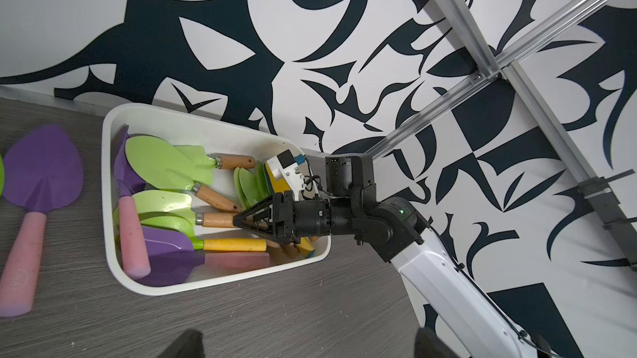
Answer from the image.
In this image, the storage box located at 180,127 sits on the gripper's left.
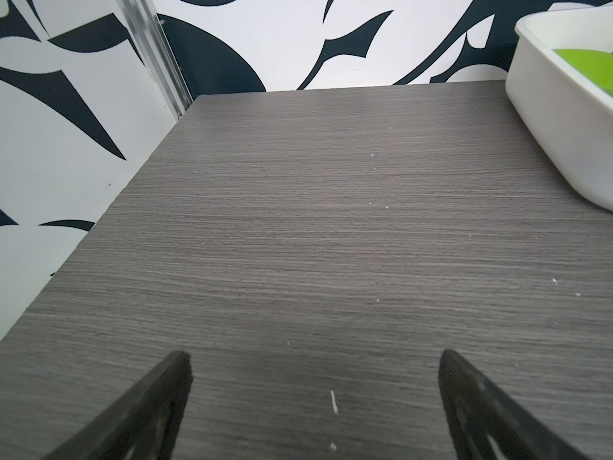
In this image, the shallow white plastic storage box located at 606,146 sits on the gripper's right.
